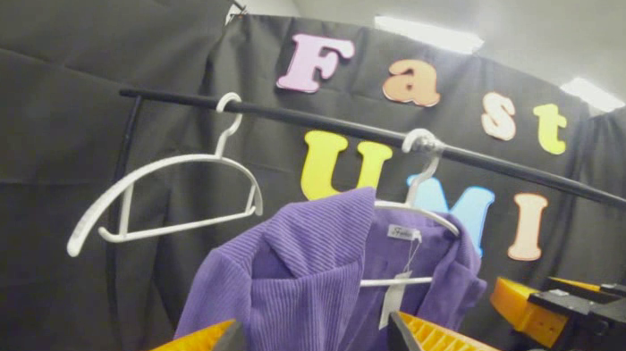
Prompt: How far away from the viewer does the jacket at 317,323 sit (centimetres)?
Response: approx. 21.6 cm

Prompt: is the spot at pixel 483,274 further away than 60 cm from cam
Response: yes

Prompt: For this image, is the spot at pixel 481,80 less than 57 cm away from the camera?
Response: no

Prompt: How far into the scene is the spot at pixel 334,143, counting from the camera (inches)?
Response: approx. 46.0 in

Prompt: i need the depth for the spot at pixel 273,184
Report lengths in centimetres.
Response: approx. 113.5 cm

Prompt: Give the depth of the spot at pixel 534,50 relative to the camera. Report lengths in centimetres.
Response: approx. 241.8 cm

